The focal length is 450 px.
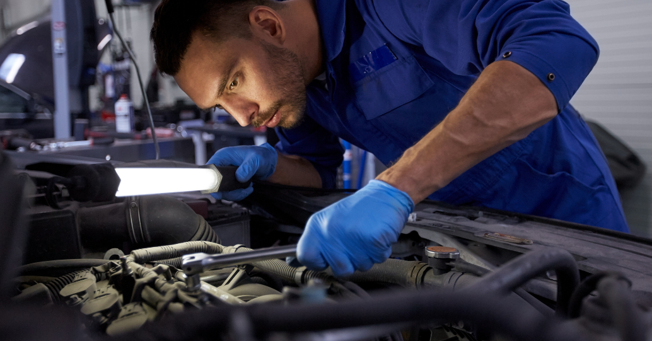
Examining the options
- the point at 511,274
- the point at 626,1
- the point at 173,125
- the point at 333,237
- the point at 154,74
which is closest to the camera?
the point at 511,274

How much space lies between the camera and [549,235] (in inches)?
40.5

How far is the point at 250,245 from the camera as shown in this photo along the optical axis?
145 centimetres

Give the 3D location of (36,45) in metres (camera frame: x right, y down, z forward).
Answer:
(-3.53, -1.53, 5.56)

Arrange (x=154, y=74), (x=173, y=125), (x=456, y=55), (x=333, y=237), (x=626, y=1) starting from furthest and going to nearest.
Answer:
(x=154, y=74), (x=173, y=125), (x=626, y=1), (x=456, y=55), (x=333, y=237)

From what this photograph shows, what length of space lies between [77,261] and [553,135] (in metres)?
1.31

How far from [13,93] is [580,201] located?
178 inches

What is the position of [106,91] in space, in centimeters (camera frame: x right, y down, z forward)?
(-307, -110, 638)

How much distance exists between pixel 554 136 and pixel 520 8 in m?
0.49

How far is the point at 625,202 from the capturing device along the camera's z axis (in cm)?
336

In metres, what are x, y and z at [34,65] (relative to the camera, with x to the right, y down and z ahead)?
(-3.54, -1.28, 5.53)

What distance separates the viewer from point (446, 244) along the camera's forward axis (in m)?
1.05

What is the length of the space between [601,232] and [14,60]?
6.43m

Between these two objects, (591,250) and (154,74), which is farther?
(154,74)

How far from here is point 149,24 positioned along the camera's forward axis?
8277 millimetres

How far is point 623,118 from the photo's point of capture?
3314mm

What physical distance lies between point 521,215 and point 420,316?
2.92 ft

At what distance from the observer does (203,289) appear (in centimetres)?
75

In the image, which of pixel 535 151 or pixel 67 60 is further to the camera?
pixel 67 60

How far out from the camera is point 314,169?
1.83 m

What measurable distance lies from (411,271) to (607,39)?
319 cm

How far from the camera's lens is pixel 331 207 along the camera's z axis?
0.93 m
